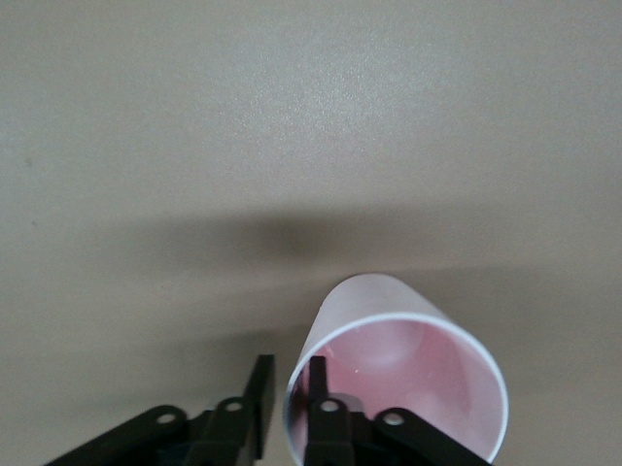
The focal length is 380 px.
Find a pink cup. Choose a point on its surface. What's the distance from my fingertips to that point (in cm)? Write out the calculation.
Where the fingertips would meet: pixel (290, 379), depth ≈ 16.4 cm
Pink cup: pixel (396, 353), depth ≈ 19.8 cm
Forward = object depth - fingertip depth = 19.8 - 16.4 = 3.4 cm
Right of the fingertips ≈ 5.4 cm
Down from the fingertips ≈ -0.1 cm
Total distance = √(forward² + right² + down²) = √(3.4² + 5.4² + (-0.1)²) = 6.4 cm
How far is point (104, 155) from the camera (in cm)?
19.0
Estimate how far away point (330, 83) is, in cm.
18.4
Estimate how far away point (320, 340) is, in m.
0.126
